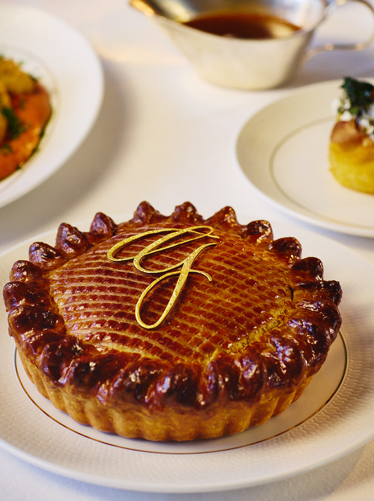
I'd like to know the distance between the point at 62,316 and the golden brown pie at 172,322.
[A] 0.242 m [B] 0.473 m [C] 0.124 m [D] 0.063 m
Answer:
[D] 0.063 m
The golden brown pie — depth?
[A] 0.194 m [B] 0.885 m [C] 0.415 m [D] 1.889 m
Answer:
[C] 0.415 m
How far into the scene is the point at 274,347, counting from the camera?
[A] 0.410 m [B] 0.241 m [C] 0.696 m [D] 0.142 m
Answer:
[A] 0.410 m
